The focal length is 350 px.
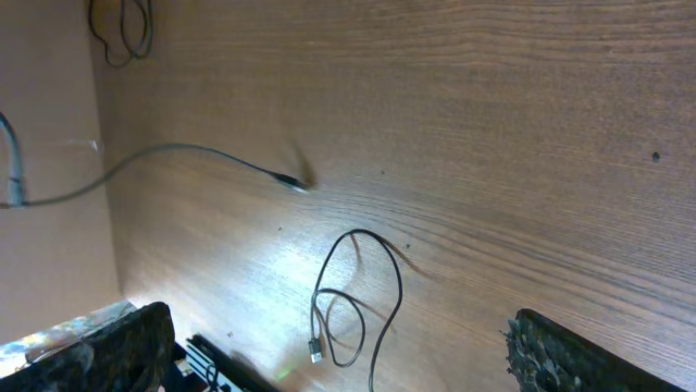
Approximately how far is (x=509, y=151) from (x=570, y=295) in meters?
0.122

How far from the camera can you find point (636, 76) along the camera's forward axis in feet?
0.748

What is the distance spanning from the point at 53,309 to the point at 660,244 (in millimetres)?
1053

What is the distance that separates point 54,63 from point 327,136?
26.54 inches

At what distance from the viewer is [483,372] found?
328 mm

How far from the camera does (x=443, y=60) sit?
0.988ft

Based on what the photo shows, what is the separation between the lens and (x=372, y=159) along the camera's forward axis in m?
0.362

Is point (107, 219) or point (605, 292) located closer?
point (605, 292)

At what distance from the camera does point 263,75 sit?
1.431 ft

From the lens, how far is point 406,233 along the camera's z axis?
1.157 ft

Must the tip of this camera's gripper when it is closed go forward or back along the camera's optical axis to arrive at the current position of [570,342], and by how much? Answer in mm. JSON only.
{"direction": "back", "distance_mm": 23}

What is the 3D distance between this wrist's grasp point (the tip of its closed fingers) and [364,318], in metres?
0.329

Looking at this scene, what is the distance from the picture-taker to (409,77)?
32.2cm

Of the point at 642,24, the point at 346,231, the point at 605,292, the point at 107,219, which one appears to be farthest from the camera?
the point at 107,219

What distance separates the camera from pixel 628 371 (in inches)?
2.40

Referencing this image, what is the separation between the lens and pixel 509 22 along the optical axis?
0.874 feet

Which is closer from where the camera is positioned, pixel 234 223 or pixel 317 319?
pixel 317 319

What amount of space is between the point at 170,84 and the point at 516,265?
56.2cm

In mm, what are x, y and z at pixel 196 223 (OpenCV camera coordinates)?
(-252, 48, 597)

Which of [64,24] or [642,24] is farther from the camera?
[64,24]

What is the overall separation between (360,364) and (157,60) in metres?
0.562

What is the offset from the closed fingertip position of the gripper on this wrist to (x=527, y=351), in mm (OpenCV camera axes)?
(45, 3, -9)

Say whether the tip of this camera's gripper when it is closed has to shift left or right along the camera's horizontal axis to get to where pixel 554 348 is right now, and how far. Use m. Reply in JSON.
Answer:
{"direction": "right", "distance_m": 0.045}

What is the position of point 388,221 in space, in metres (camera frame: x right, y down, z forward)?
(0.045, 0.027, 0.363)

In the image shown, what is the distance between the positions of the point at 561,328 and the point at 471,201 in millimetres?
239

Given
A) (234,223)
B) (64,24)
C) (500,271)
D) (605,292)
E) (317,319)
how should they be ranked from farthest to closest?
(64,24) → (234,223) → (317,319) → (500,271) → (605,292)

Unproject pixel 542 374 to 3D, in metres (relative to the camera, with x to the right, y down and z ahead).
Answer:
(0.046, 0.041, 0.081)
